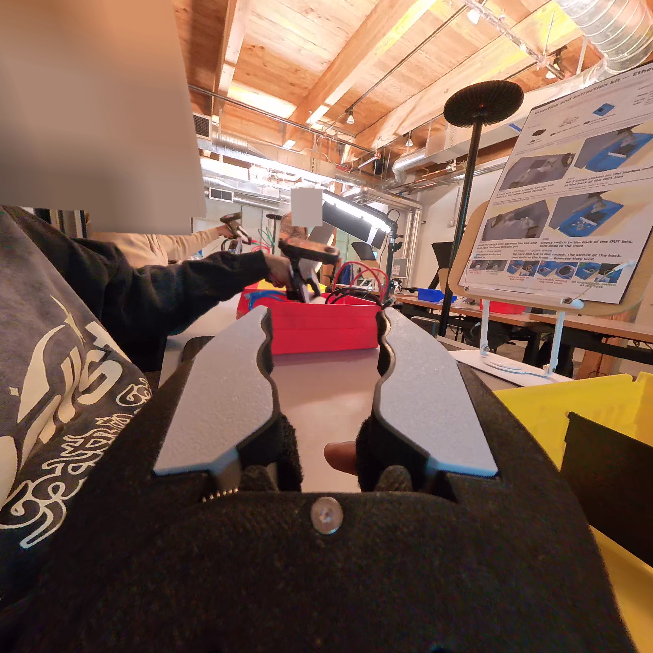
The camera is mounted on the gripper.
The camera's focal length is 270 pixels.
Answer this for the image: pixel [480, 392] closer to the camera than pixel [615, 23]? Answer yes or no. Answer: Yes
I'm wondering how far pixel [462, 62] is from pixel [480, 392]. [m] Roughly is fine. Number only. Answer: 4.7
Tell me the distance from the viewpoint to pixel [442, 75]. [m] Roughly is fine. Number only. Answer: 3.5
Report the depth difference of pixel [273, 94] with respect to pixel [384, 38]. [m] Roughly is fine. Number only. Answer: 1.6
